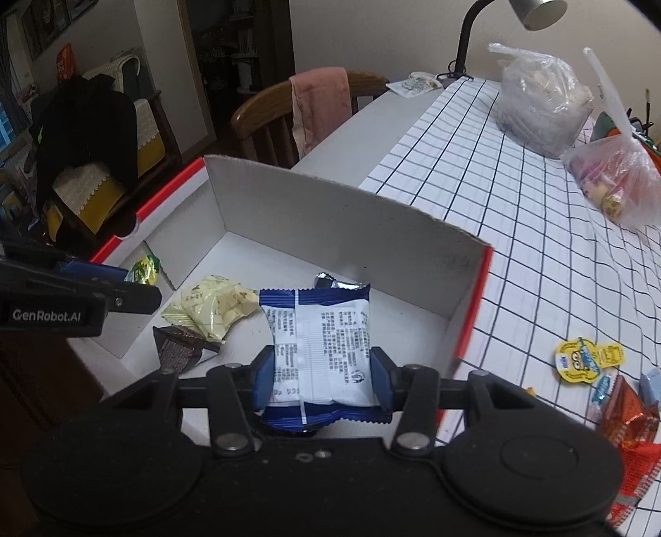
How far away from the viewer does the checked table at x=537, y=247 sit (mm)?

around 331 mm

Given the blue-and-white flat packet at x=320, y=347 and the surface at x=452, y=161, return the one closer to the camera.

the blue-and-white flat packet at x=320, y=347

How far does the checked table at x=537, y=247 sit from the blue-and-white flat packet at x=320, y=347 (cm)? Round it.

around 35 cm

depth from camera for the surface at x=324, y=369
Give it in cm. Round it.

around 13 cm

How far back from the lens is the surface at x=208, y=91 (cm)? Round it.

around 260 cm

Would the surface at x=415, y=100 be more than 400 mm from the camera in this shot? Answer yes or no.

yes

